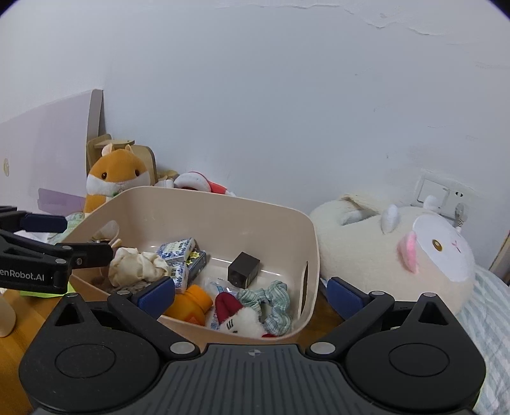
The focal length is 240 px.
Relative to the large cream plush at pixel (398, 252), is the wall socket at pixel (443, 198) closer to or farther from the camera?
Answer:
Farther.
If the wall socket at pixel (443, 198) stays put, which way does the crumpled cream cloth at pixel (137, 265) go to reach it, right or left?
Answer:
Right.
The beige plastic bin at pixel (223, 207) is the target. Which way does the orange hamster plush at pixel (112, 179) have to move in the image to reach it, right or left?
Answer:
Right.
To bring the wall socket at pixel (443, 198) to the small black box at pixel (244, 270), should the robot move it toward the left or the right side of the image?
Answer:
Left.
